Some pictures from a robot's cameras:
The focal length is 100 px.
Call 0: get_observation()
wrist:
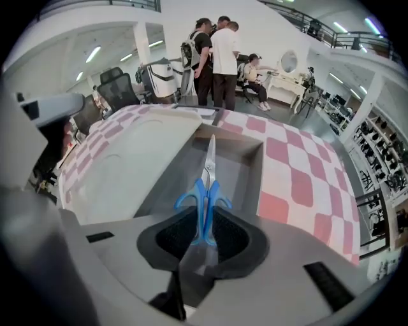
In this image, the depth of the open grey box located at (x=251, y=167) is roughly 176 mm.
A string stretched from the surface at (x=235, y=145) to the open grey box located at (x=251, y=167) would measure 53 mm.
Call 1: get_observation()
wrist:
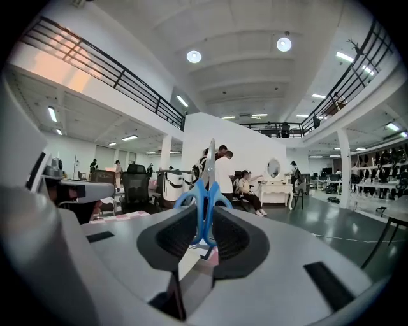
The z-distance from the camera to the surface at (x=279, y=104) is 5089 mm.
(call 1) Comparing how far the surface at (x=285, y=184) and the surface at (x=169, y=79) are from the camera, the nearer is the surface at (x=285, y=184).
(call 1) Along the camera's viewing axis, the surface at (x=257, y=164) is 2877 mm out.
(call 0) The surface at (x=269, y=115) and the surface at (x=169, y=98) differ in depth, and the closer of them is the surface at (x=269, y=115).
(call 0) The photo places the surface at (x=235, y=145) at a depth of 181 mm.
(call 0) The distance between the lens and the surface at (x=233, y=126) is 280 mm.
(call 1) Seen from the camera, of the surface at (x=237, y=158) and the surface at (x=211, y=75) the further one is the surface at (x=211, y=75).
